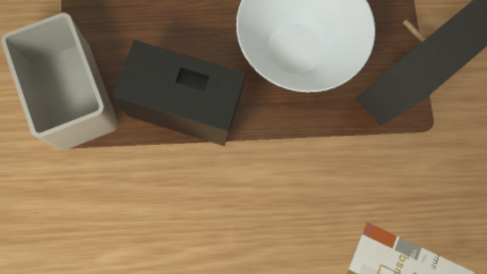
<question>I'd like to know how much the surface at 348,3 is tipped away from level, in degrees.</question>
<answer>approx. 57°</answer>
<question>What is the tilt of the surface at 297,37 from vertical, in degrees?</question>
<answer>approx. 90°</answer>
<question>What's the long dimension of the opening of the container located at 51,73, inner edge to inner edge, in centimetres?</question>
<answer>approx. 9.5 centimetres</answer>
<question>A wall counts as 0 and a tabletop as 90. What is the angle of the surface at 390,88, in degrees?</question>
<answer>approx. 0°</answer>
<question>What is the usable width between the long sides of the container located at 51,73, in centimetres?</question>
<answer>approx. 5.7 centimetres</answer>
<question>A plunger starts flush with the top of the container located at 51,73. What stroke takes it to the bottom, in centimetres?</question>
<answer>approx. 6.0 centimetres</answer>
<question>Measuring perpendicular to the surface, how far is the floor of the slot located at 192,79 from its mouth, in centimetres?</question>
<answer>approx. 1.2 centimetres</answer>
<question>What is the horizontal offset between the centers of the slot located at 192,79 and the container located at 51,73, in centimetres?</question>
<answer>approx. 12.4 centimetres</answer>
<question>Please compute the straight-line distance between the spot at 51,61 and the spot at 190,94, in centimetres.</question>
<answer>approx. 16.9 centimetres</answer>
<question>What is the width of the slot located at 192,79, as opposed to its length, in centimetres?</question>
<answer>approx. 1.4 centimetres</answer>
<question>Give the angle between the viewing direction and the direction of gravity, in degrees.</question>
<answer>approx. 13°</answer>
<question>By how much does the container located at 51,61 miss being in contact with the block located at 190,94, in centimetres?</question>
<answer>approx. 1.1 centimetres</answer>
